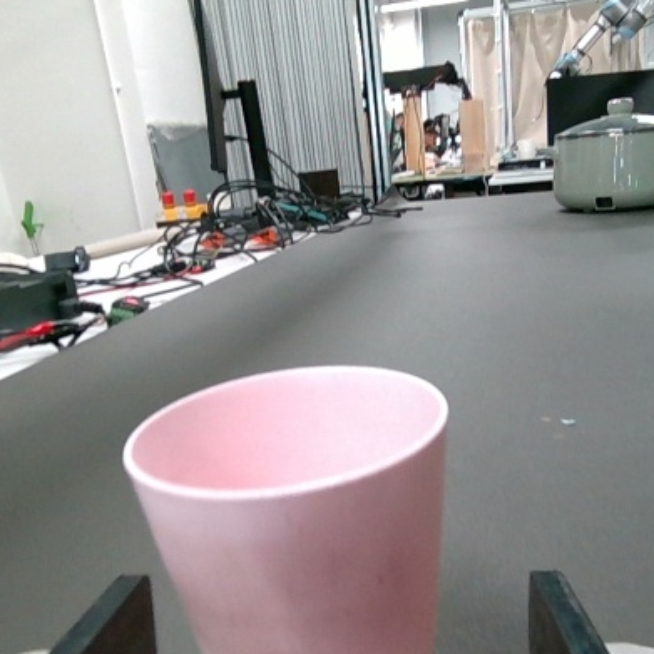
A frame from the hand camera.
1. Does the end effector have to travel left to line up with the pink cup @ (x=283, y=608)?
yep
